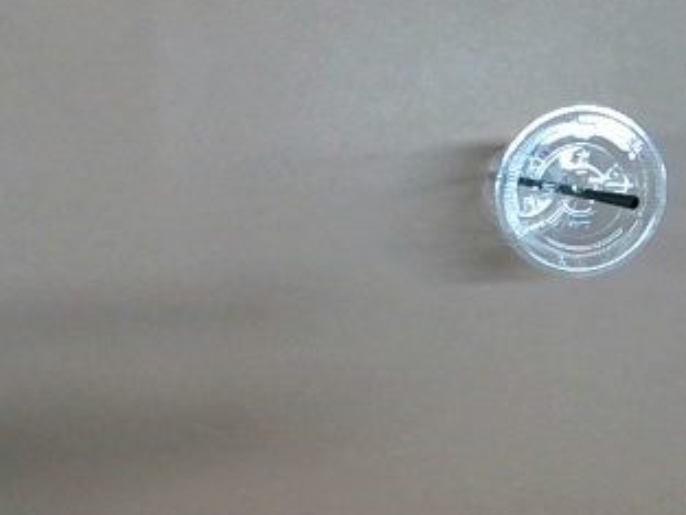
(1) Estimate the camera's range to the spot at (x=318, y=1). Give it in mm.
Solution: 619
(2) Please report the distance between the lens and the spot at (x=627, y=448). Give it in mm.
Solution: 657
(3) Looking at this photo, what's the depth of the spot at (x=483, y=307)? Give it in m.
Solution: 0.644
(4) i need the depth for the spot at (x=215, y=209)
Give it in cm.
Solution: 63.5
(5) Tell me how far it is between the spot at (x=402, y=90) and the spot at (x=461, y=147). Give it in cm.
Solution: 6.0
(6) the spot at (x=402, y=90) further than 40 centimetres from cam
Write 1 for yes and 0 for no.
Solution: 1
